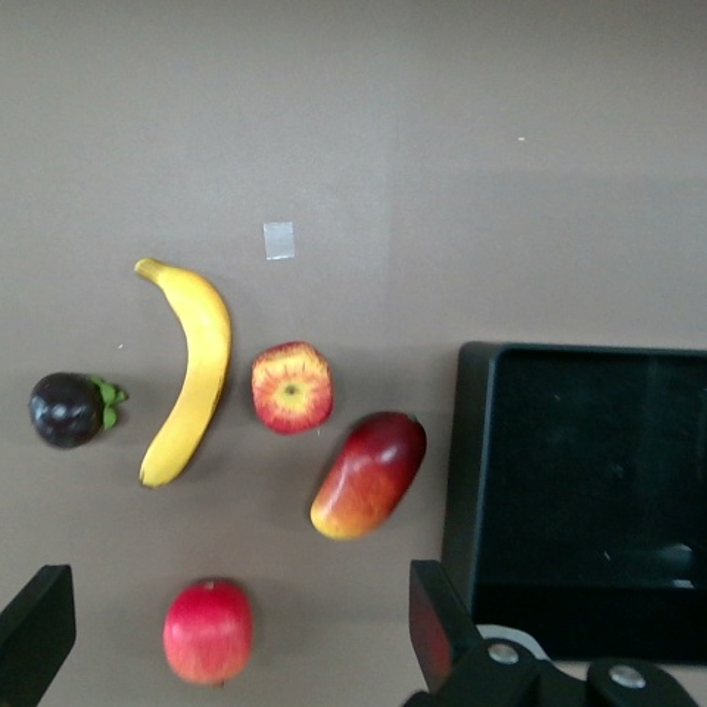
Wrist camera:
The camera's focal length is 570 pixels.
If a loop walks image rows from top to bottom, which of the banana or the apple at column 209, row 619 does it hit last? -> the apple
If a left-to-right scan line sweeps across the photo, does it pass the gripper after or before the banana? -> after
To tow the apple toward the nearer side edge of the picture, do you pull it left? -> yes
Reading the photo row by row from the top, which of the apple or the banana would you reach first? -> the banana
